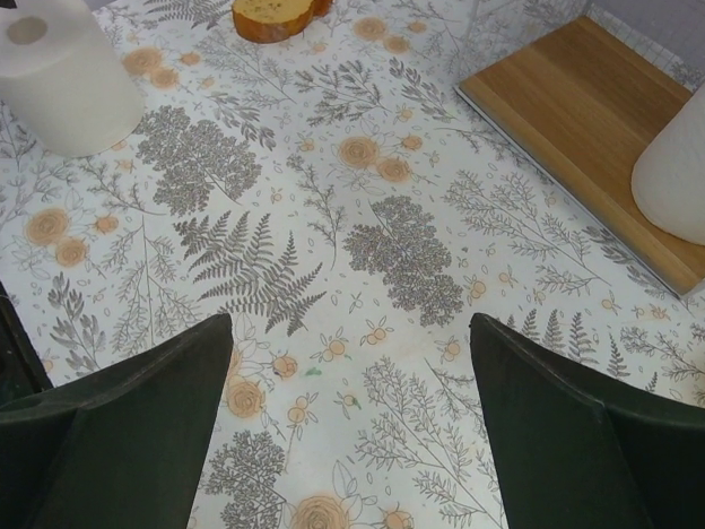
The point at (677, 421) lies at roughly 2.4 inches from the camera.
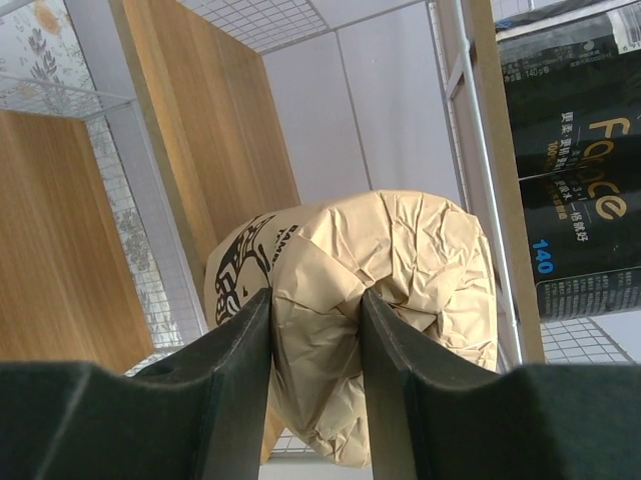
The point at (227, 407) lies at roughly 2.7 inches from the camera.
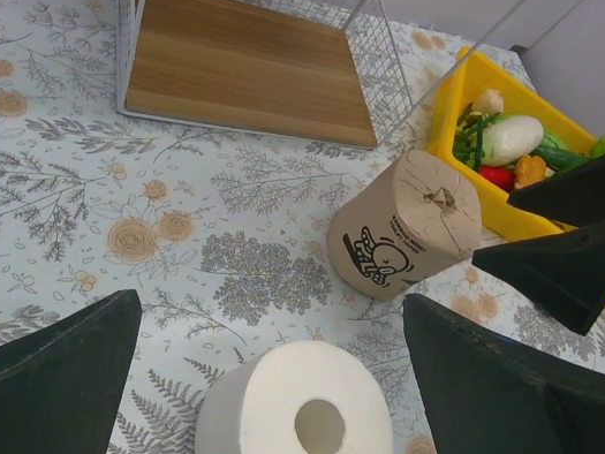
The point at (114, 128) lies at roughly 16.2 inches from the camera.
